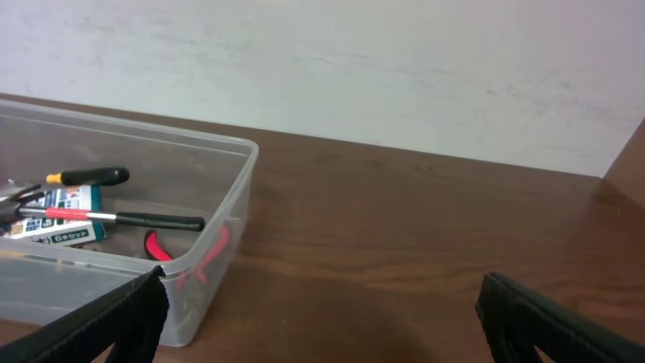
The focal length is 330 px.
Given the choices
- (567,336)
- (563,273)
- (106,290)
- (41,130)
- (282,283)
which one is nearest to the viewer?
(567,336)

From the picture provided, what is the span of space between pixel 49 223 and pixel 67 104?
411 millimetres

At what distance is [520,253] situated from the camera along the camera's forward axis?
1.319 ft

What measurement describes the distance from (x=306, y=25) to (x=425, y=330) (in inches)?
17.97

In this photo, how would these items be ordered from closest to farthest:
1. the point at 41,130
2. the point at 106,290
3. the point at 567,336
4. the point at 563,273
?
the point at 567,336, the point at 106,290, the point at 41,130, the point at 563,273

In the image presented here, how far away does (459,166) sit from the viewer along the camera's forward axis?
595mm

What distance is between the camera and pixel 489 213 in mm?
473

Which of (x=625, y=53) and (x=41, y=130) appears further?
(x=625, y=53)

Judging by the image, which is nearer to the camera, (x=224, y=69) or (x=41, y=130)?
(x=41, y=130)

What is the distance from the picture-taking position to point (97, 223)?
317 millimetres

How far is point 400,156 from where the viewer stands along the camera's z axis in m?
0.596

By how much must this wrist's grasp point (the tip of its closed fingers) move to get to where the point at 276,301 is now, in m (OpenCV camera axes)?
(-0.039, 0.076, 0.201)

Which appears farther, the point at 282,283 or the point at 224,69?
the point at 224,69

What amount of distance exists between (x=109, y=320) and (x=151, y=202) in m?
0.354

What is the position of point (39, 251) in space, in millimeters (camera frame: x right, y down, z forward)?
(-166, 42, 192)

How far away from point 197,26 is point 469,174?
52.1 centimetres

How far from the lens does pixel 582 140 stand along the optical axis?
602 mm

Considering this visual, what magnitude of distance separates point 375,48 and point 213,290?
436mm

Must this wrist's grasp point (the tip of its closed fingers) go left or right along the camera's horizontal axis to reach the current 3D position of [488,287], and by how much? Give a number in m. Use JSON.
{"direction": "right", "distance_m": 0.047}

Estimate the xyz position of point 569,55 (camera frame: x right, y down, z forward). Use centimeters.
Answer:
(40.9, -20.2, 52.9)

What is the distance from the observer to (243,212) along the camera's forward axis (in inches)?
13.58

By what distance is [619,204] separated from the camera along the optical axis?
55.3 cm

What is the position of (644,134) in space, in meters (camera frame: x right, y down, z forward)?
(0.578, -0.081, 0.577)

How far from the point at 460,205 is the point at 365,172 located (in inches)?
5.87

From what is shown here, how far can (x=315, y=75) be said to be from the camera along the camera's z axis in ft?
1.830

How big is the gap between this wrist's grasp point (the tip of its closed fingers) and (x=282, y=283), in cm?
23.2

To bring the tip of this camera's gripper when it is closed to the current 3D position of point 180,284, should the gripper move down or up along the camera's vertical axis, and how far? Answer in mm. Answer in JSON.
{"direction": "down", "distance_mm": 32}
